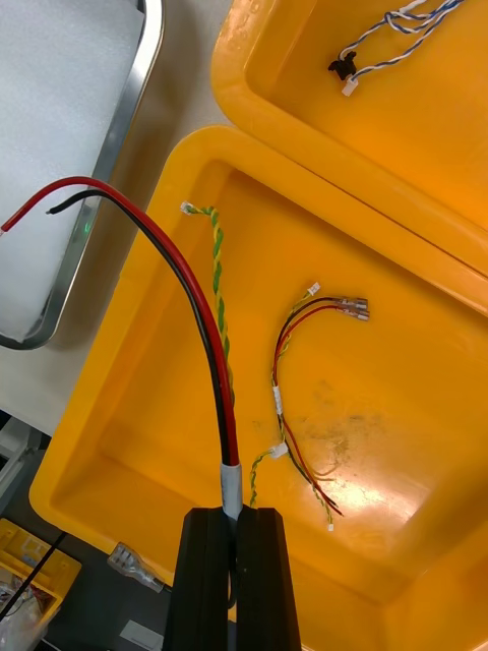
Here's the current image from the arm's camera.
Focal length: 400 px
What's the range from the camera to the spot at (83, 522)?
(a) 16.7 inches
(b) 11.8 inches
(b) 11.8 inches
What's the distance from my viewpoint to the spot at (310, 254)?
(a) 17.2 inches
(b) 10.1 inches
(b) 10.1 inches
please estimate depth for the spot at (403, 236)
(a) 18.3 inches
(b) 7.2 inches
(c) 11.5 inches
(b) 7.2 inches
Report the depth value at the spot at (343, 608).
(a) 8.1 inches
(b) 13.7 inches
(b) 13.7 inches
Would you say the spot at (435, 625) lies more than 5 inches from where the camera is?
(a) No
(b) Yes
(b) Yes
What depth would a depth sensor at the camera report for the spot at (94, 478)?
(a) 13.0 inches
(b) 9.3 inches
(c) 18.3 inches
(a) 13.0 inches
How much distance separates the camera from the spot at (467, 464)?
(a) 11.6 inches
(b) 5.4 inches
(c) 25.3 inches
(a) 11.6 inches
